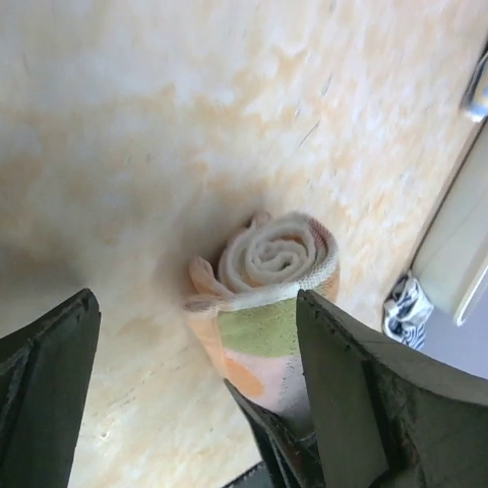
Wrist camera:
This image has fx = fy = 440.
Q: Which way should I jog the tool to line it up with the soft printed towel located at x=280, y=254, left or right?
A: Right
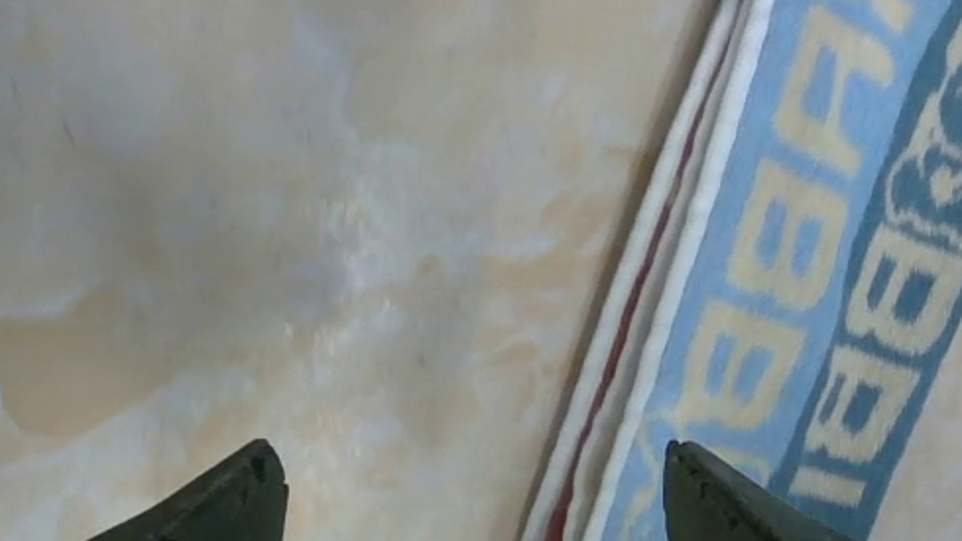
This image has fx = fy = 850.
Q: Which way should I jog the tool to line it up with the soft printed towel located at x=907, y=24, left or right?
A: Right
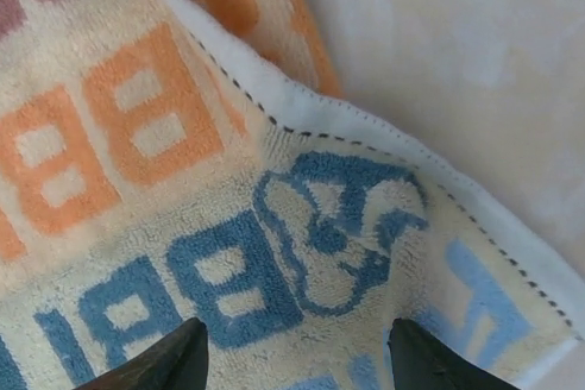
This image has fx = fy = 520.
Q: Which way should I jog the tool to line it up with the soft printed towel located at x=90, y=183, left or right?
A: Left
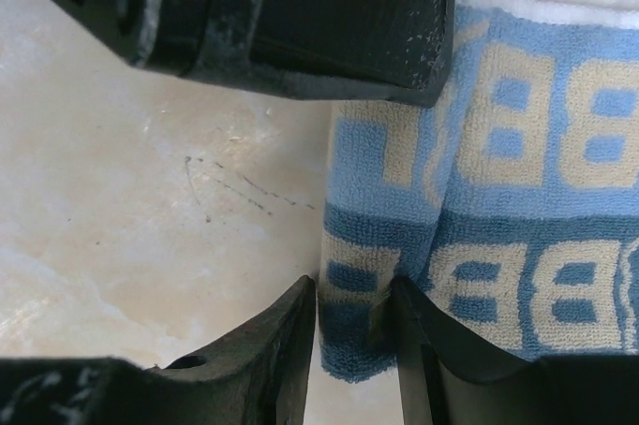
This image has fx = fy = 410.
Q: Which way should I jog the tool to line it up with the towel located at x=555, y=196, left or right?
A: Right
